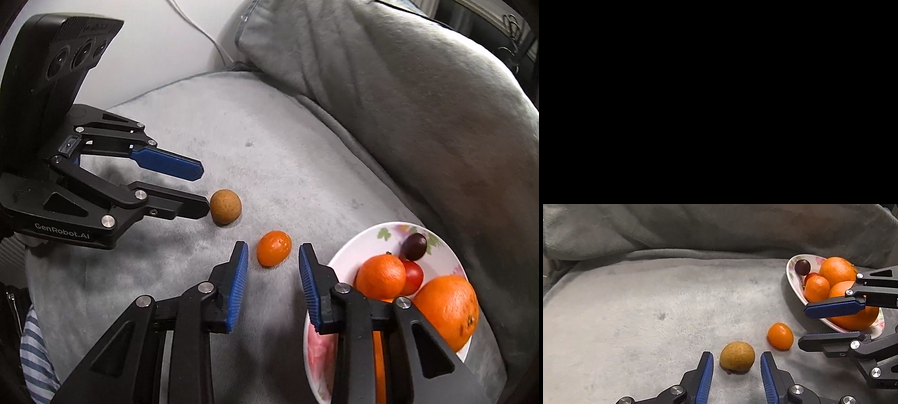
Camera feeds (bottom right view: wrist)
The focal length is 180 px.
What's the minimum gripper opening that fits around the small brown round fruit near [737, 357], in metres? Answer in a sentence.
The small brown round fruit near [737, 357] is approximately 0.029 metres in width.
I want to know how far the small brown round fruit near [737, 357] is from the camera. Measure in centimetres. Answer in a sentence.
Measured from the camera, the small brown round fruit near [737, 357] is 13.9 centimetres away.
